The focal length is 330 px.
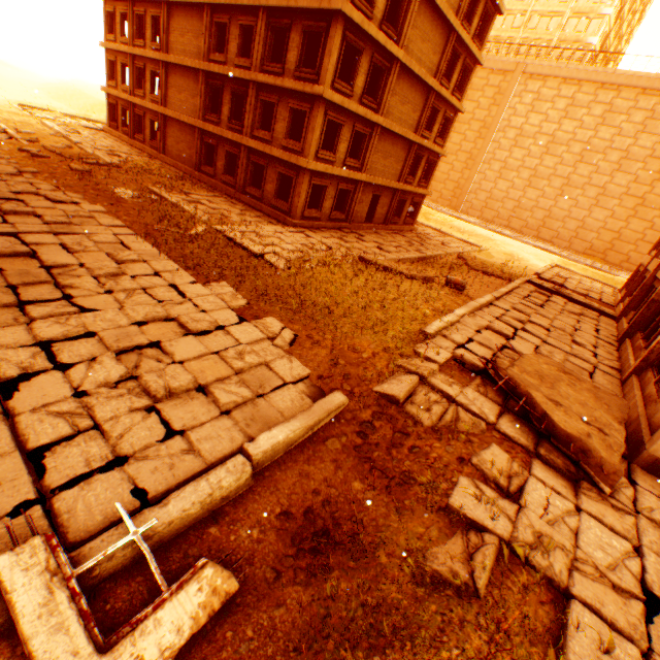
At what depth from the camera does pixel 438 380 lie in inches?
303

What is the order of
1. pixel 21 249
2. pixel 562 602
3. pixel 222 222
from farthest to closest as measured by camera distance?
pixel 222 222
pixel 21 249
pixel 562 602

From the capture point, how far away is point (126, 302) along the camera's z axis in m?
8.19

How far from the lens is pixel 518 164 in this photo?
44.1 meters

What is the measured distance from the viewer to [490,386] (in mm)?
8156

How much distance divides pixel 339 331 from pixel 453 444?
13.8ft

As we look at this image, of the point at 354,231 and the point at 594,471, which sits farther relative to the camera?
the point at 354,231

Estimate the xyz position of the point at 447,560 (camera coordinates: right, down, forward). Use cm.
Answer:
(150, 295, 422)

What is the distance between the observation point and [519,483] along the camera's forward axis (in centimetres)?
554

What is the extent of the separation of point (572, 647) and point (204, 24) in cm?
2825

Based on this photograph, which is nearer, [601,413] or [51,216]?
[601,413]

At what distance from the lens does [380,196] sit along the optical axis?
23625mm

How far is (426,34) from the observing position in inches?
743

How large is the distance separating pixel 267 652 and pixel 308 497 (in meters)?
1.92

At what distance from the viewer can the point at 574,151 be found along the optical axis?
4025 centimetres

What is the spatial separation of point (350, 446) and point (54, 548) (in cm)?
435

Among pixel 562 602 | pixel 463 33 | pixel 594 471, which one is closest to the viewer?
pixel 562 602

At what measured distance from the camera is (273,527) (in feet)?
15.7

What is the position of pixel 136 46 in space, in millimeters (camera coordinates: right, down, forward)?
(-14493, -21217, 24734)

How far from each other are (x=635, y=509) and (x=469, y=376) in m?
3.76

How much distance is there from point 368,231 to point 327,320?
15.4 metres

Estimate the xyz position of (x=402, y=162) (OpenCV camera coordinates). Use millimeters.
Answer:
(5188, -11957, 23547)

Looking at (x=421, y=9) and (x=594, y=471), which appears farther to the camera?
(x=421, y=9)
